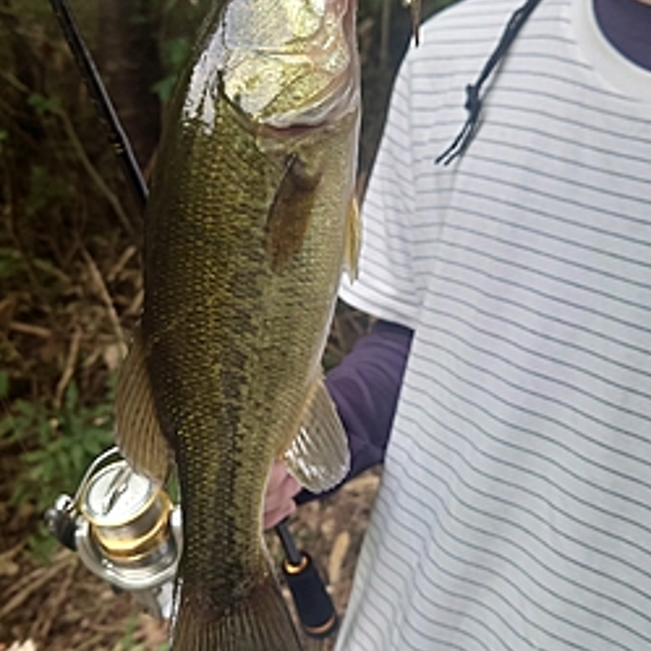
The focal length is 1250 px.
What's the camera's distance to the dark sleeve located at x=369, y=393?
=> Maybe 55.6cm.
